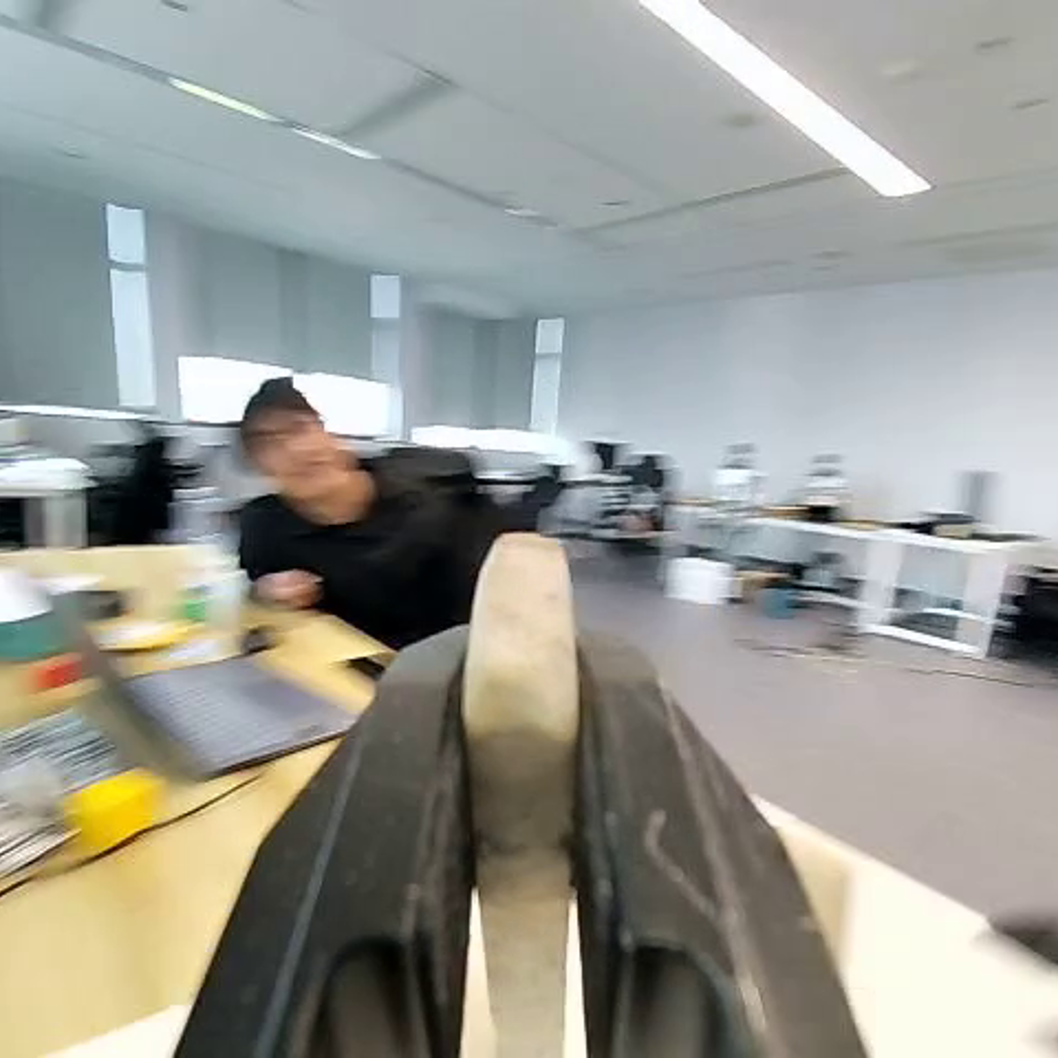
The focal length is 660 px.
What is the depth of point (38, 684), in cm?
87.4
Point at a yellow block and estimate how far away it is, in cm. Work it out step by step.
Position in the image: (117, 805)
Edge pixels: (103, 780), (131, 836)
Size in the image = √((131 − 103)² + (836 − 780)²) = 63 px
Real size ≈ 5.6 cm
Distance = focal length × real size / size in the image = 660 × 5.6 / 63 = 58.7 cm
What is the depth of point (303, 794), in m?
0.066
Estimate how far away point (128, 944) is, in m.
0.499
